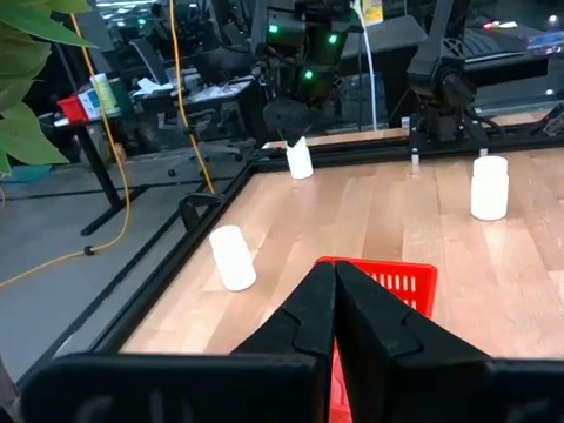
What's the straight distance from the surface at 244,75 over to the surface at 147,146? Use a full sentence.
The surface at 147,146 lies at a distance from the surface at 244,75 of about 173 centimetres.
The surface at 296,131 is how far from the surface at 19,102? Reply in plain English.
Straight-line distance, the surface at 19,102 to the surface at 296,131: 42 centimetres.
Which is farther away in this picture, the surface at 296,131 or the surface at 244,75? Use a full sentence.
Seen from the camera, of the surface at 296,131 and the surface at 244,75 the further one is the surface at 244,75.
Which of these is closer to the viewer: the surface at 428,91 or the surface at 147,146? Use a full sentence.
Between the surface at 428,91 and the surface at 147,146, the lens is nearest to the surface at 428,91.
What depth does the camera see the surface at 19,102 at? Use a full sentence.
In camera coordinates, the surface at 19,102 has a depth of 19 centimetres.
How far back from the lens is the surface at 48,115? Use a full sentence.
The range from the camera to the surface at 48,115 is 247 centimetres.
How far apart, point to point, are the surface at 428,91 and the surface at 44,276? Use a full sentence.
The real-world distance between the surface at 428,91 and the surface at 44,276 is approximately 259 centimetres.
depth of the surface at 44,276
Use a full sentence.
By my estimate, the surface at 44,276 is 242 centimetres from the camera.
